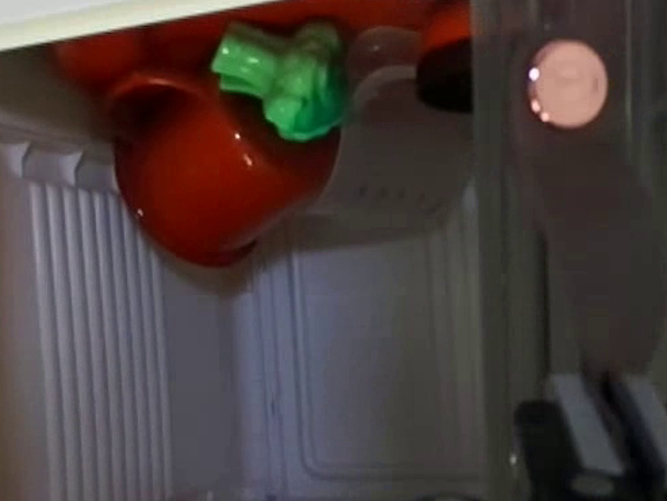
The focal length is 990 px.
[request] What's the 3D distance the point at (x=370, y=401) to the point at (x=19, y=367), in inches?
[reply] 9.3 inches
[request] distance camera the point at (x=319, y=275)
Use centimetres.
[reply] 62.8 centimetres
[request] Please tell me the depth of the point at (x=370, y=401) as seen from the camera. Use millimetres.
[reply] 619 millimetres
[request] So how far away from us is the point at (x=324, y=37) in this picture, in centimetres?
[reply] 47.7 centimetres
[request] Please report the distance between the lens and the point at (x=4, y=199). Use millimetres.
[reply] 448 millimetres
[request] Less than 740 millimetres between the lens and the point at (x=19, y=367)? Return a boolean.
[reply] true
